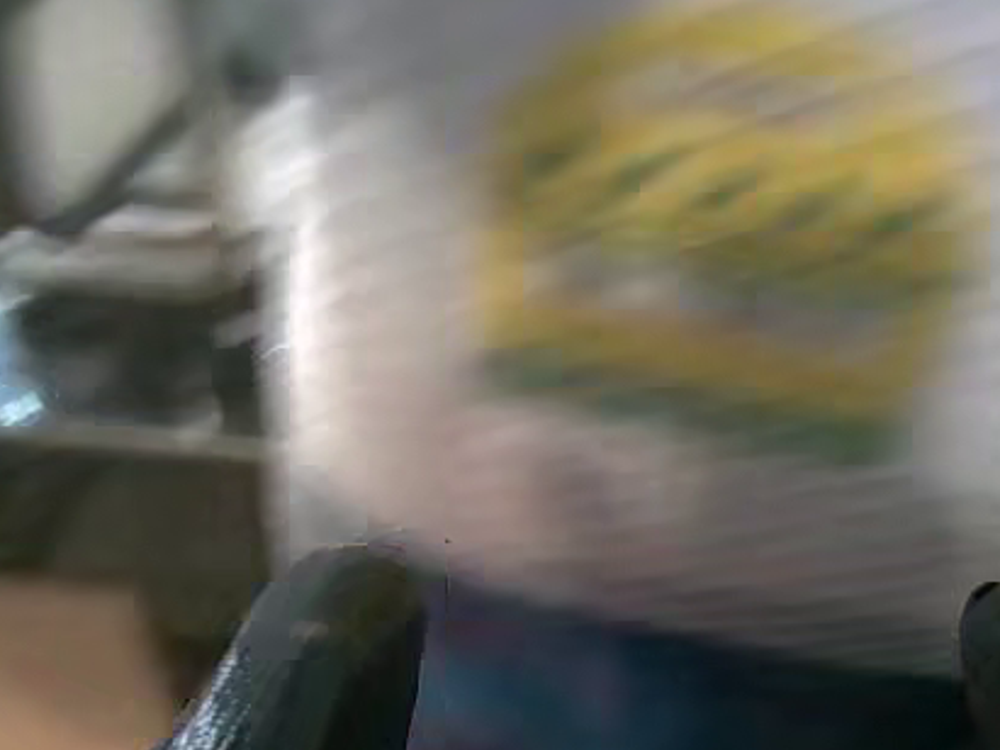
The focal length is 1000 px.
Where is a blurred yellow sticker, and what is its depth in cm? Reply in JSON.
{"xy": [736, 222], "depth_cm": 16.6}
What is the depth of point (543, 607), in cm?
25.9
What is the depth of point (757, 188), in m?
0.161
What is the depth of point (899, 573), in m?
0.221
